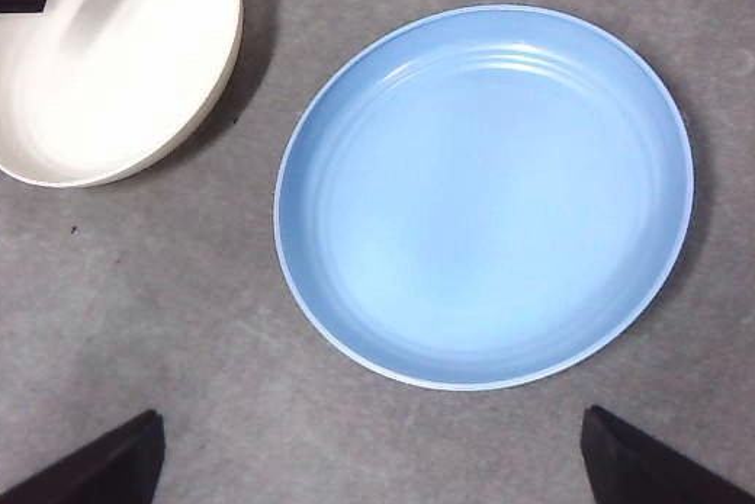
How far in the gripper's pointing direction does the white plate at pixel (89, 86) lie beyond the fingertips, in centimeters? 34.7 cm
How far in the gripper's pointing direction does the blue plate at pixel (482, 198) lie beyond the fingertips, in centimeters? 22.1 cm
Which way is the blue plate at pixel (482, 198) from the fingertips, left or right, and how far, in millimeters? right 56 mm
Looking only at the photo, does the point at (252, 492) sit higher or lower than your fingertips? lower
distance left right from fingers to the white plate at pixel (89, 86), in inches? left 7.4 in
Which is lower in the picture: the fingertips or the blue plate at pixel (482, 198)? the fingertips
